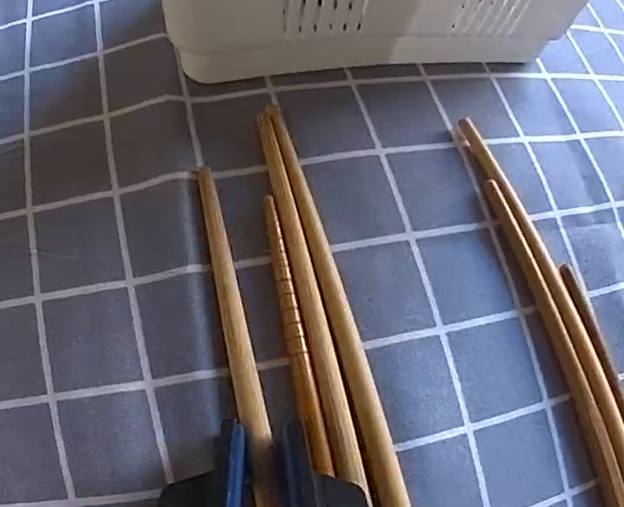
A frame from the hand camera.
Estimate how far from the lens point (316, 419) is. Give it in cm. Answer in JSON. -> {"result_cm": 12.7}
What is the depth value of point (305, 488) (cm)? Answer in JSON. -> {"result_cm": 8.8}
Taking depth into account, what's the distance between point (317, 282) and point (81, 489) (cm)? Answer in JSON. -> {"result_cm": 8.1}
